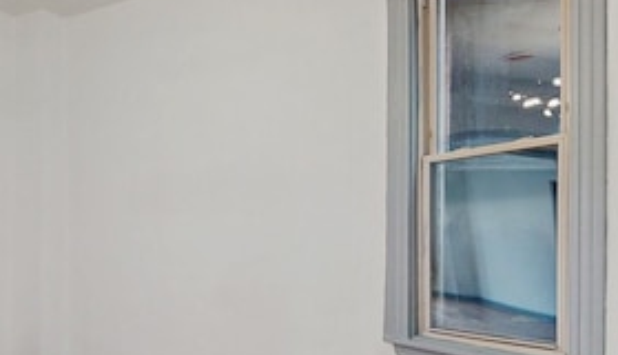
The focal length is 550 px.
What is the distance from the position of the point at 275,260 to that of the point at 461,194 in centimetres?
111

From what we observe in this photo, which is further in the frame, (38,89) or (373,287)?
(38,89)

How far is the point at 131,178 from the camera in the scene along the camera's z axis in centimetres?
395

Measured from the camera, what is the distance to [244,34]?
3.72 metres

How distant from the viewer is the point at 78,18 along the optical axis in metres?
4.25

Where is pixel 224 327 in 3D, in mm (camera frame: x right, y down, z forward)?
(-577, 1006, 3562)

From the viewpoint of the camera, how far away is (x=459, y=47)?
3294 millimetres

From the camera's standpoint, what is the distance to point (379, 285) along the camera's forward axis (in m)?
3.23

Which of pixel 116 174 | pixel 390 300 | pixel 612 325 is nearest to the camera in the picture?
pixel 612 325

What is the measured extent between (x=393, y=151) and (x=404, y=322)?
934mm

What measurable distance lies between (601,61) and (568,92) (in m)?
0.18

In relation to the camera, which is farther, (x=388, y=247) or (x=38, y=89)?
(x=38, y=89)

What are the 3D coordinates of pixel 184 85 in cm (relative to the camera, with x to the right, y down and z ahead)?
(-90, -63, 385)

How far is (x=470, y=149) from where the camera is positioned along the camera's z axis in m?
3.11

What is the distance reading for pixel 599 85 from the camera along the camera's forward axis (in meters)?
2.66

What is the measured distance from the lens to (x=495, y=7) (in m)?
3.19

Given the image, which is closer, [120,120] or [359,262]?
[359,262]

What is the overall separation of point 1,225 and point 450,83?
3.32 m

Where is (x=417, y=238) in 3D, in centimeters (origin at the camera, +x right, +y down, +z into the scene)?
(54, 35, 321)

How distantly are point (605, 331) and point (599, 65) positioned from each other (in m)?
1.08

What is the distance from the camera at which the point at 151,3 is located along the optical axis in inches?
158

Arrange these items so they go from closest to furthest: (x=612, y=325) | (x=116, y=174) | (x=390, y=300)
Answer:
(x=612, y=325), (x=390, y=300), (x=116, y=174)

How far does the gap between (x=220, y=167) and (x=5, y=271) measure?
6.54ft
